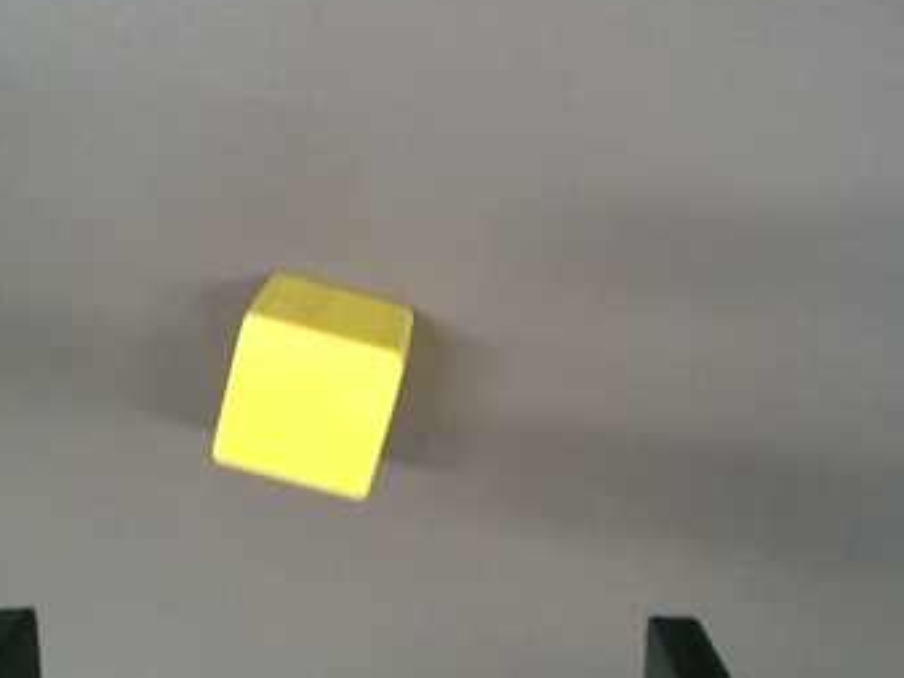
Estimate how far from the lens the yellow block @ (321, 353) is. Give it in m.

0.306

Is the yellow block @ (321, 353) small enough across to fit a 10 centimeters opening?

yes

